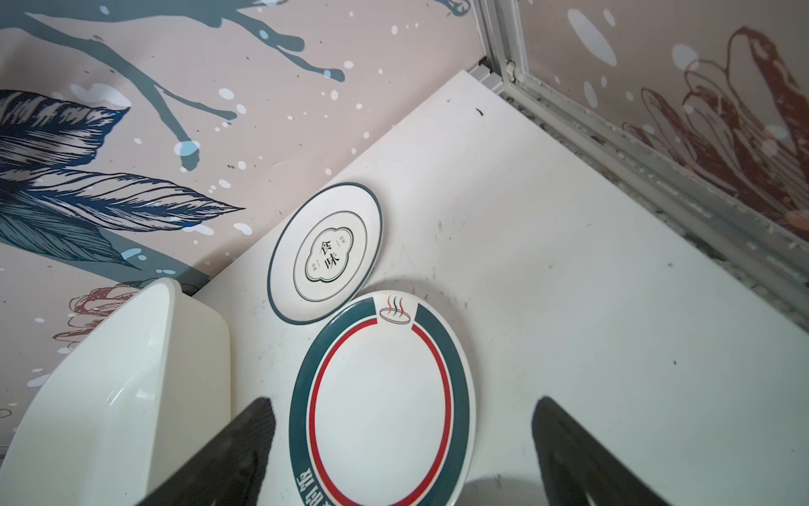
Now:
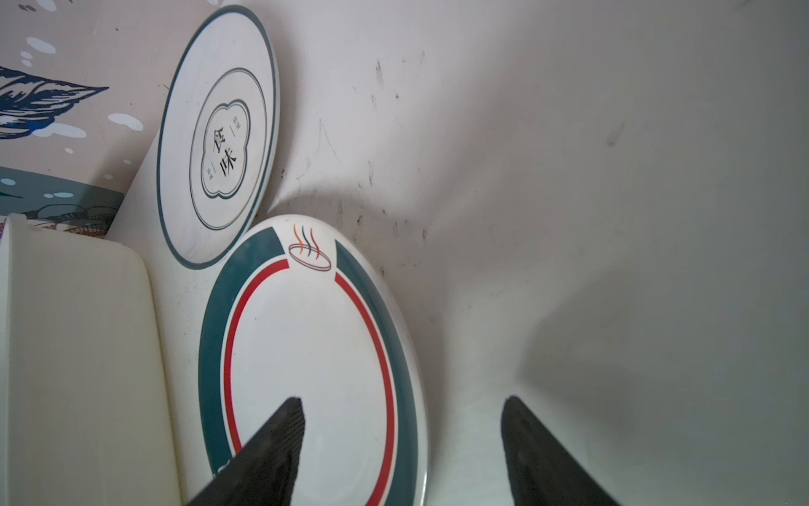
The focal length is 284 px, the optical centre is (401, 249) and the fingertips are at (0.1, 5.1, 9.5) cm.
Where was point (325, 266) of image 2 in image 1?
[405, 321]
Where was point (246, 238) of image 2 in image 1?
[352, 303]
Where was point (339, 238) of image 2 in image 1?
[422, 302]
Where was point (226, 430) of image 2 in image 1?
[309, 447]
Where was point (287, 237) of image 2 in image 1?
[381, 304]
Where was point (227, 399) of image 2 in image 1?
[311, 421]
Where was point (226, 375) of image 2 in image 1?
[313, 402]
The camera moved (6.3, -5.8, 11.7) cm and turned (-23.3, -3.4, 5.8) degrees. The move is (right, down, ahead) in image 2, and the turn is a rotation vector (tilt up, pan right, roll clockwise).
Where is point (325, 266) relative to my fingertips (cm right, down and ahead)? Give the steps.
In image 1: (405, 321)
Lens distortion: small
Without the rotation = (405, 321) rotated by (23.3, 3.4, -5.8) degrees = (423, 202)
Parallax in x = 423 - 325 = 98 px
Pixels from centre = 423 - 401 = 22 px
Depth = (focal length · move right - pixels from centre · move ahead) / parallax = (284 · 6.3 - 22 · 11.7) / 98 = (1789.2 - 257.4) / 98 = 1531.8 / 98 = 15.6 cm
Right of the camera = (x - centre x) · depth / focal length = (325 - 401) · 15.6 / 284 = -4.2 cm
Down from the camera = (y - centre y) · depth / focal length = (266 - 249) · 15.6 / 284 = 0.9 cm
Offset = (right, down, depth) - fingertips = (-4.2, 0.9, 15.6) - (0.1, 5.1, 9.5) = (-4.3, -4.2, 6.1) cm
Between the fingers? no
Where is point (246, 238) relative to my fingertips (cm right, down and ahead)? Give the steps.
In image 1: (352, 303)
Lens distortion: small
Without the rotation = (352, 303) rotated by (23.3, 3.4, -5.8) degrees = (369, 190)
Parallax in x = 369 - 246 = 123 px
Pixels from centre = 369 - 401 = -32 px
Depth = (focal length · move right - pixels from centre · move ahead) / parallax = (284 · 6.3 - (-32) · 11.7) / 123 = (1789.2 - (-374.4)) / 123 = 2163.6 / 123 = 17.6 cm
Right of the camera = (x - centre x) · depth / focal length = (246 - 401) · 17.6 / 284 = -9.6 cm
Down from the camera = (y - centre y) · depth / focal length = (238 - 249) · 17.6 / 284 = -0.7 cm
Offset = (right, down, depth) - fingertips = (-9.6, -0.7, 17.6) - (0.1, 5.1, 9.5) = (-9.7, -5.8, 8.1) cm
Between the fingers? no
